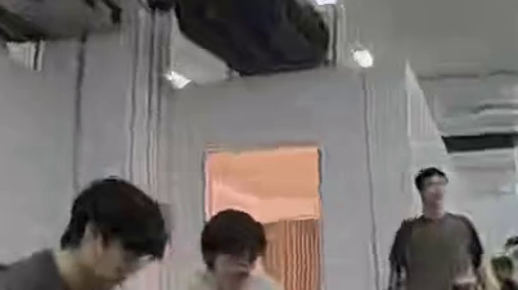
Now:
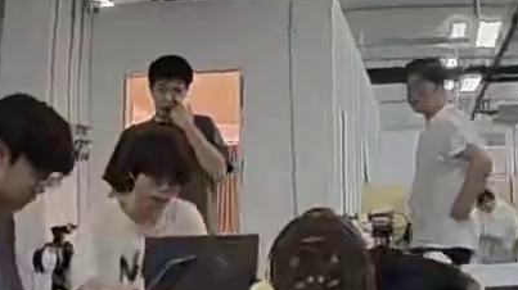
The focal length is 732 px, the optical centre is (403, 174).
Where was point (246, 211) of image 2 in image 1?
[328, 283]
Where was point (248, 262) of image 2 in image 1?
out of view
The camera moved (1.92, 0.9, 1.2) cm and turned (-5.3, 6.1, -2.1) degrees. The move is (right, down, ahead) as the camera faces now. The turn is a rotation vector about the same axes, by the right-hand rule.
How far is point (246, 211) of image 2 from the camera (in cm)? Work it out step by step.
Match in image 1: (328, 283)
Lens distortion: small
Without the rotation = (328, 283) rotated by (5.3, -6.1, 2.1) degrees = (246, 211)
Parallax in x = 246 - 246 = 0 px, too small to triangulate
Estimated depth ≈ 640.1 cm
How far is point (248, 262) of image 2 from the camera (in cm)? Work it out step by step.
Match in image 1: out of view, so can't triangulate
Estimated depth ≈ 187.1 cm
